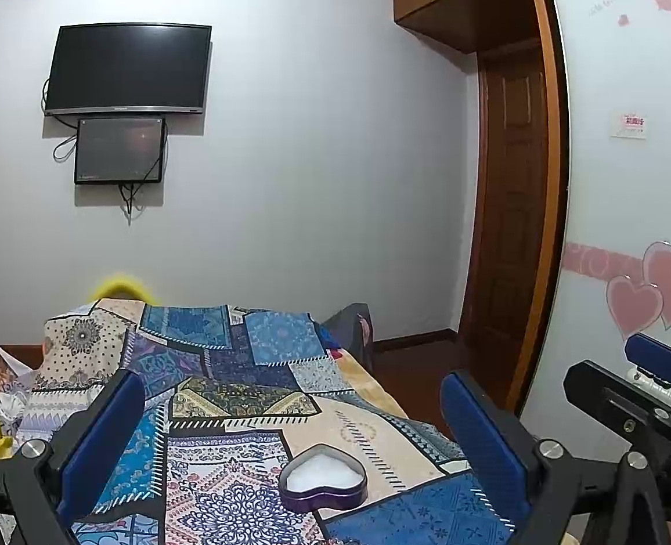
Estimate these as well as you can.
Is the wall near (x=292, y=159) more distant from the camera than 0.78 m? Yes.
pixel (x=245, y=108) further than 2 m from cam No.
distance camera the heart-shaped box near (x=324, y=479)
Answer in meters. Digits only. 0.37
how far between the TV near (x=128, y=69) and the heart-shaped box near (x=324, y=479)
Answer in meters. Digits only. 1.60
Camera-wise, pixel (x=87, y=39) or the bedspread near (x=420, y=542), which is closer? bedspread near (x=420, y=542)
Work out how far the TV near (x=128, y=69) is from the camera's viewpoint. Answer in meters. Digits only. 1.15
